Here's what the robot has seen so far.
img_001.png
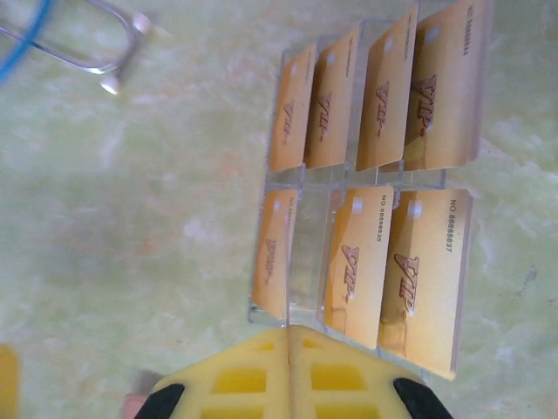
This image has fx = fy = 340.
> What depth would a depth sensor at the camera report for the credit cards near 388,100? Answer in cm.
19
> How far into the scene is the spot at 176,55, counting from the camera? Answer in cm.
28
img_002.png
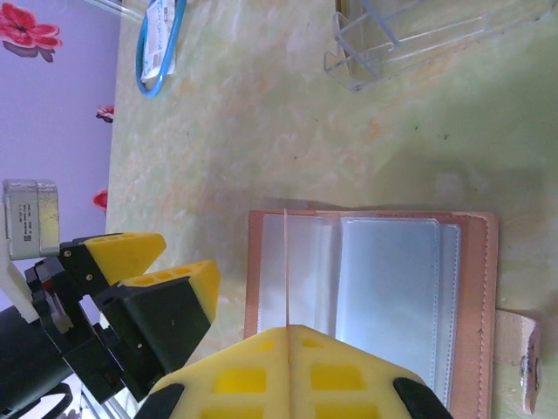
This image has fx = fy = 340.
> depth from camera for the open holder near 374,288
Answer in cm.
19
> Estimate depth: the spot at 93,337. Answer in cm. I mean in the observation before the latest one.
27
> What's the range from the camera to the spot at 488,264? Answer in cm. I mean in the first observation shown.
26
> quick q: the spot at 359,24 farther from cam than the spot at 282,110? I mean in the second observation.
no
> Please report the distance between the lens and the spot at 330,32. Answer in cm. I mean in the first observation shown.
28
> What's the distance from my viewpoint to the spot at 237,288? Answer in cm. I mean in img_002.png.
29
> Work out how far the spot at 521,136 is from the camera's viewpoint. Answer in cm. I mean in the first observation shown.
27
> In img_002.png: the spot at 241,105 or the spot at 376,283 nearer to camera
spot at 376,283
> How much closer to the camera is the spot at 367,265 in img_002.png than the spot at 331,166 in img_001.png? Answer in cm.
8
